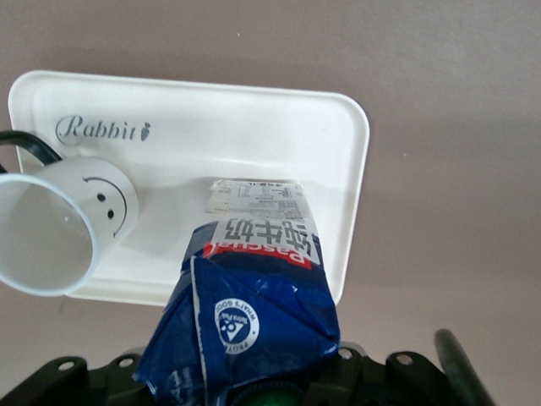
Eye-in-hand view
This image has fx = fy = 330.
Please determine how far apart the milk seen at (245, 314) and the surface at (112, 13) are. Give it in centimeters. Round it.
~27 centimeters
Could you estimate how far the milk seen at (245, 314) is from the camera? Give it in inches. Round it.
~4 inches
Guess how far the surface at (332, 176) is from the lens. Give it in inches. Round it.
~12 inches
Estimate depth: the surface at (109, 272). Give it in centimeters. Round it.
~34 centimeters
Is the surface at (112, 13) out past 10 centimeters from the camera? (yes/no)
yes
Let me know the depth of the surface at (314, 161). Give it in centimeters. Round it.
~29 centimeters
